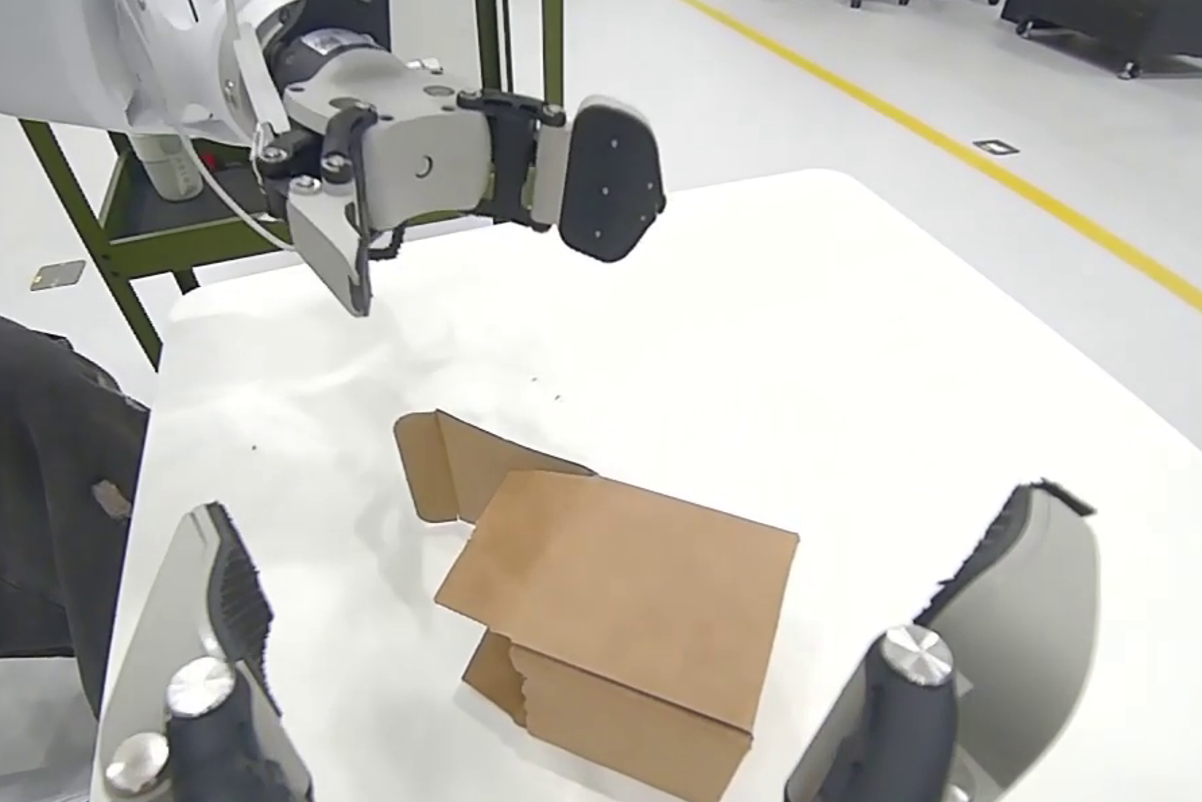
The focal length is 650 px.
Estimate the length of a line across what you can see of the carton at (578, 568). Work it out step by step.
True span ≈ 10.6 cm
Edges: (523, 727), (610, 480)
Apparent span = √((610 − 523)² + (727 − 480)²) = 262 px
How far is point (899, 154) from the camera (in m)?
2.162
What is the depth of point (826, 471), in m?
0.361
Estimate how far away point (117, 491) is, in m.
0.486
